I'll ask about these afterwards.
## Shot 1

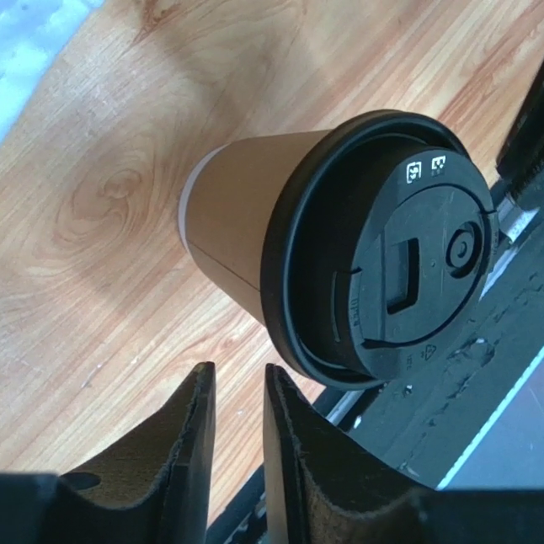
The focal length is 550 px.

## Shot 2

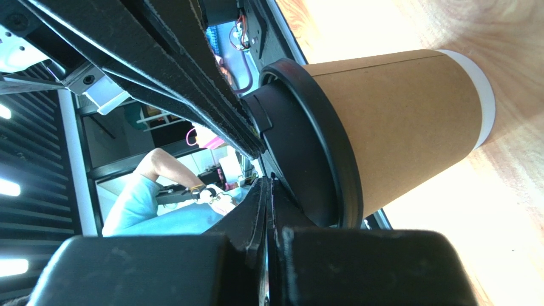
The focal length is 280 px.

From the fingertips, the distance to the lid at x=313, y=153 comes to 55 mm.
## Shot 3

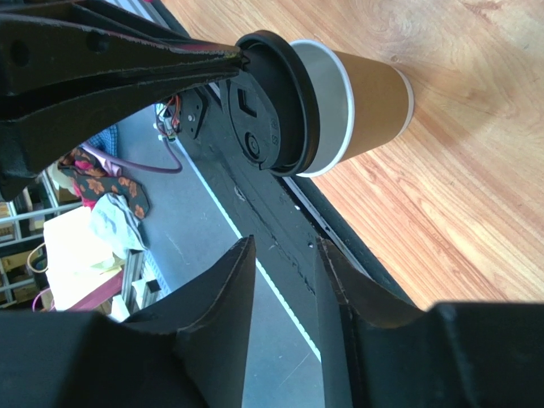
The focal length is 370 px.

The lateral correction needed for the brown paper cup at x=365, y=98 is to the right.
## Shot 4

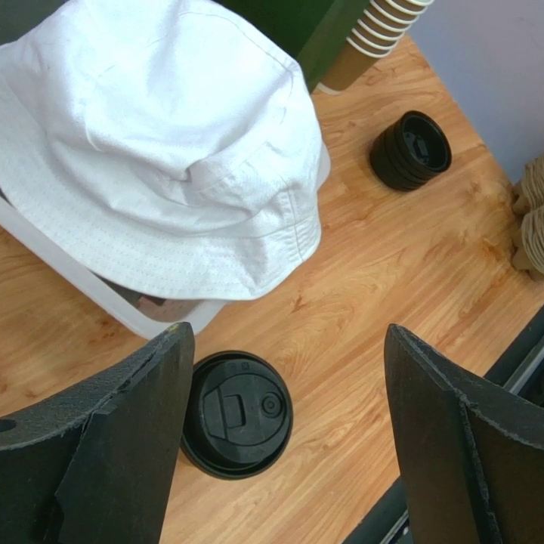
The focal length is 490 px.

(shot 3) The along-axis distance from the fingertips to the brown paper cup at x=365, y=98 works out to 108 mm.
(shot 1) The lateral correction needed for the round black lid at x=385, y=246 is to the right.
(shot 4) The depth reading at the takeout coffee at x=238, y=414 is 337 mm.
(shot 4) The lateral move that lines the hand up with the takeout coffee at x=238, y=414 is 36 mm to the left.
